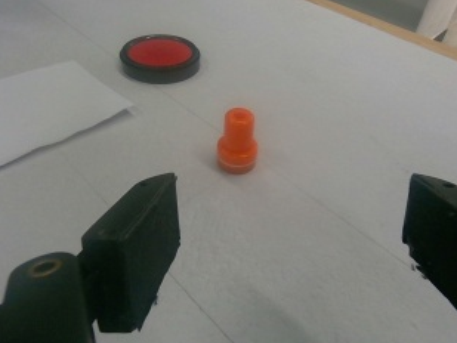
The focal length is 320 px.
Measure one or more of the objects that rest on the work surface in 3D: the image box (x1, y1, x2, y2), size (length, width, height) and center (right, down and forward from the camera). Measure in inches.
orange plastic piece: [217, 108, 257, 174]; [0.9, 0.9, 1.5]; [0.2, -0.6, 7.8] in

